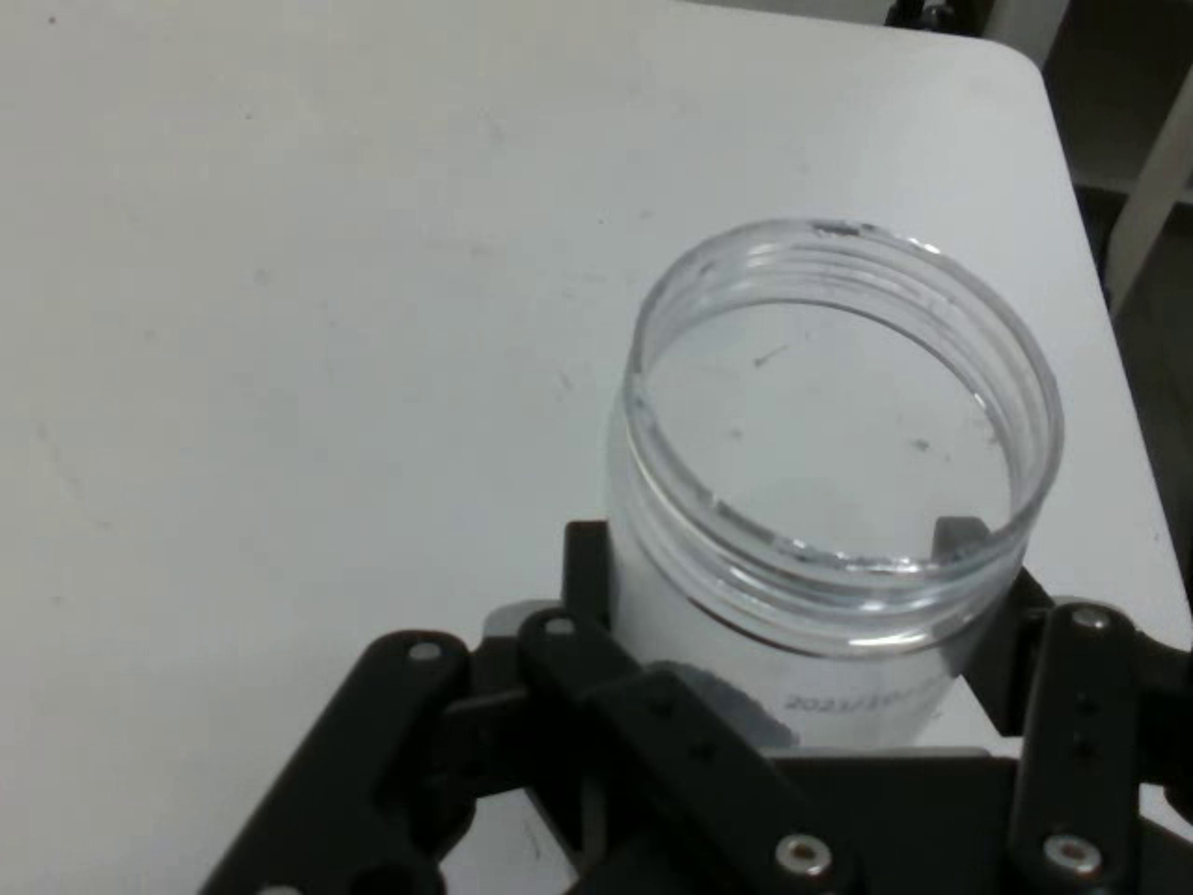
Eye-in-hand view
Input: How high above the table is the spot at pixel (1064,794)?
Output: Roughly 21.2 centimetres.
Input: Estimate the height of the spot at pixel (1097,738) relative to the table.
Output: Roughly 20.7 centimetres.
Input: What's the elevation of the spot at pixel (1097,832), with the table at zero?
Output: Roughly 21.6 centimetres.
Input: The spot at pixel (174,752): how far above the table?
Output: Roughly 0.0 centimetres.
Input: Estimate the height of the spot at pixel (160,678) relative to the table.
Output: Roughly 0.0 centimetres.
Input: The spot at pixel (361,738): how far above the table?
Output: Roughly 19.8 centimetres.
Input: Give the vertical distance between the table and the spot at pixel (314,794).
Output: Roughly 20.4 centimetres.
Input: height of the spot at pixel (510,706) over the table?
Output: Roughly 18.5 centimetres.
